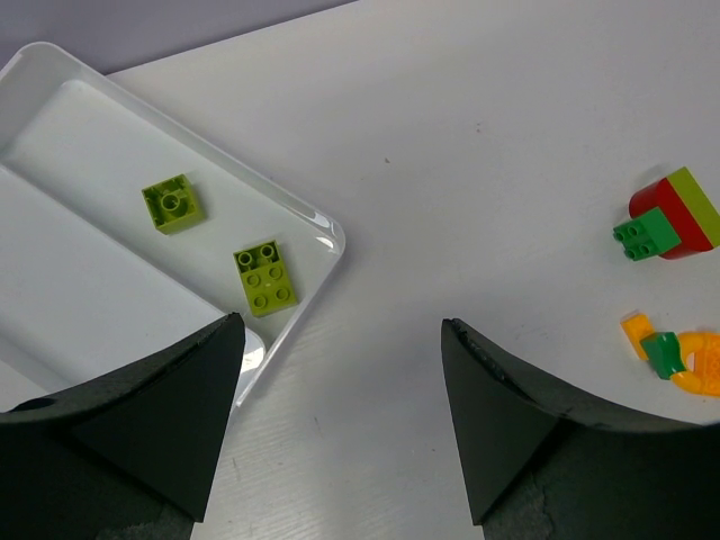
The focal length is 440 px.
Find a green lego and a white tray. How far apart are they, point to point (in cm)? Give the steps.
Green lego: at (261, 267), depth ~ 31.3 cm
White tray: at (101, 289), depth ~ 31.9 cm
Difference across the image ~ 12.0 cm
Depth difference = 31.9 - 31.3 = 0.6 cm
Total distance = sqrt(difference across the image**2 + depth difference**2) = sqrt(12.0**2 + 0.6**2) = 12.0 cm
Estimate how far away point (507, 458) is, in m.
0.086
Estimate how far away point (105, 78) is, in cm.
32.3
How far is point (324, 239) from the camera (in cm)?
33.5
